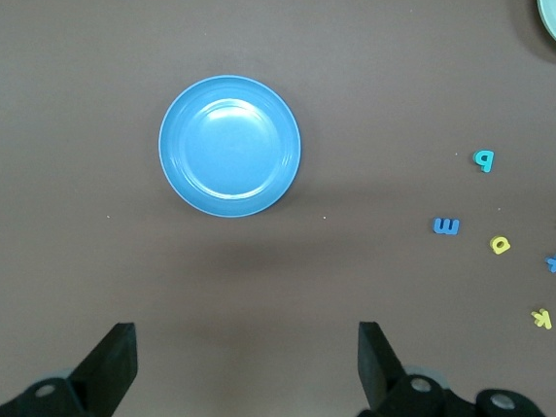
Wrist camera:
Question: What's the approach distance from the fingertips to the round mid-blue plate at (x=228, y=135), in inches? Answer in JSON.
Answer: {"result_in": 15.2}

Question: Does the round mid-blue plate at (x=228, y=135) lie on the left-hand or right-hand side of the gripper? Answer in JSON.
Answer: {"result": "left"}

